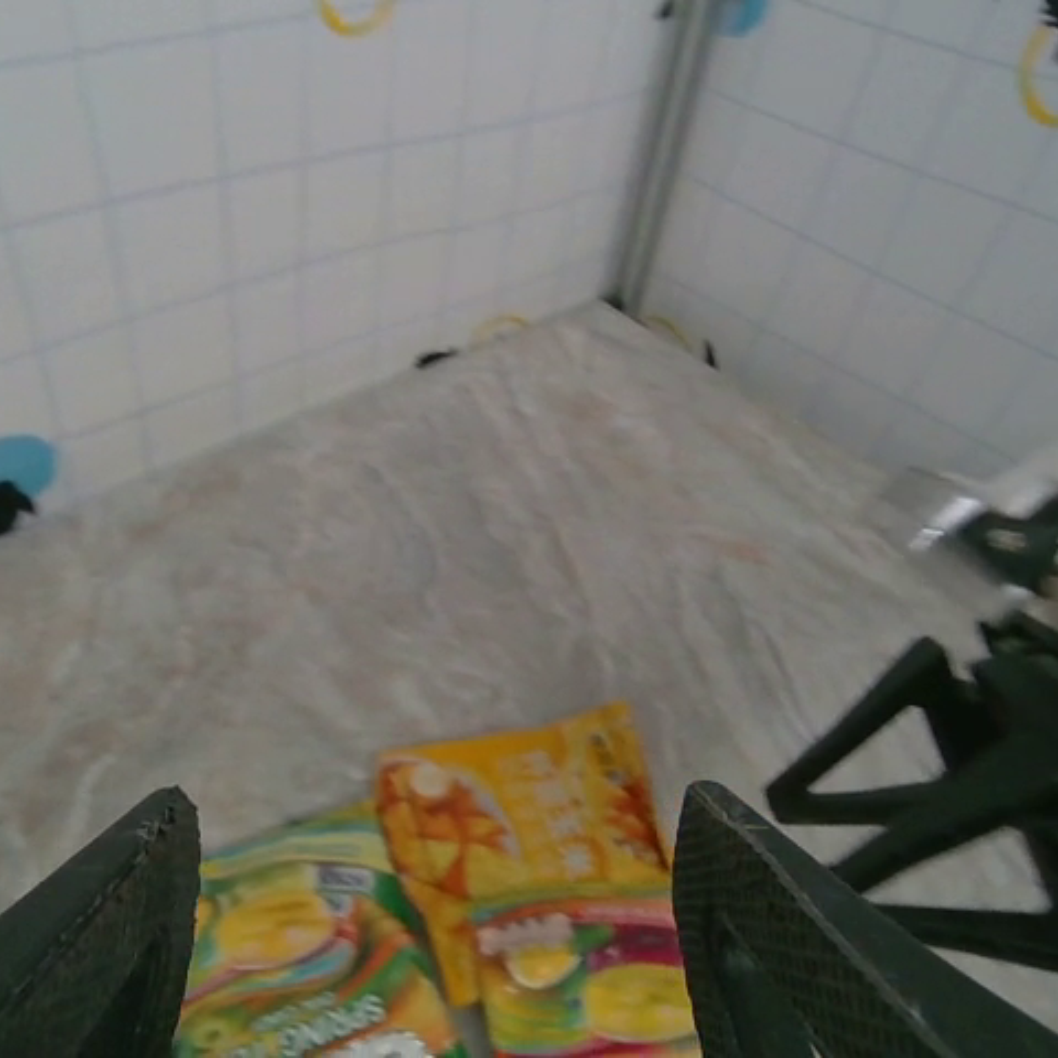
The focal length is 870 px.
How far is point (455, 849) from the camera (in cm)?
42.5
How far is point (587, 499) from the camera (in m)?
0.652
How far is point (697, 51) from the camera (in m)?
0.733
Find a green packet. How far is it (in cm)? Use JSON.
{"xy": [311, 964], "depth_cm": 37.5}
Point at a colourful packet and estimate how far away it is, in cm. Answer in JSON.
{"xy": [547, 805], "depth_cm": 44.1}
